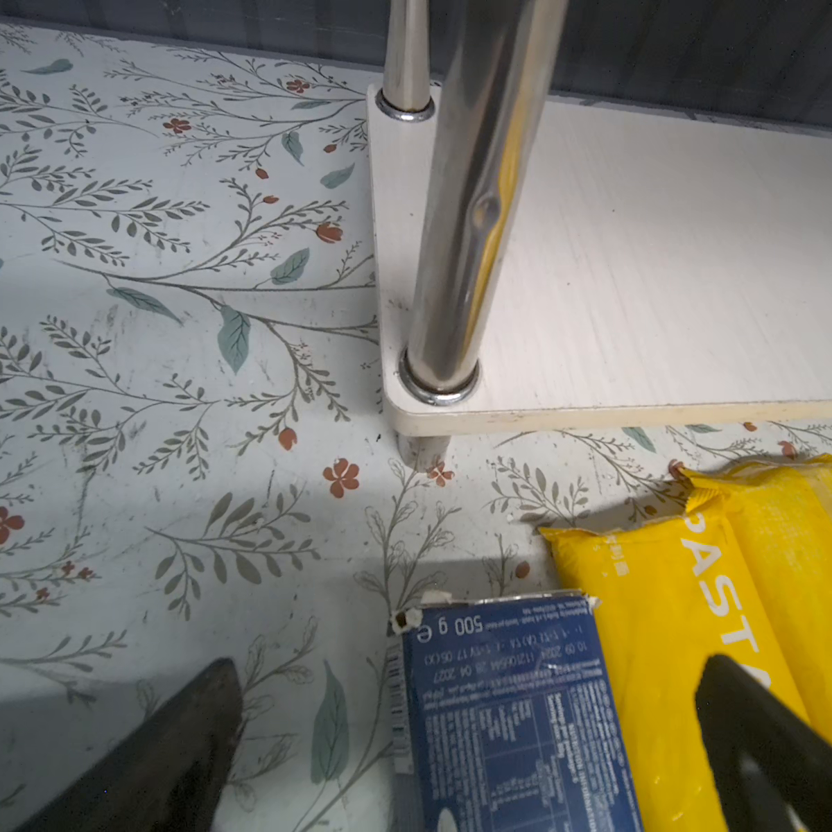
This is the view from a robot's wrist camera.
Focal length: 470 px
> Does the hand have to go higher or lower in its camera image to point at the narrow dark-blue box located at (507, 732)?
Down.
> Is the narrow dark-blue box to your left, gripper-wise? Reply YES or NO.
NO.
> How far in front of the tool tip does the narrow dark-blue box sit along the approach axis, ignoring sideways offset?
2.8 cm.
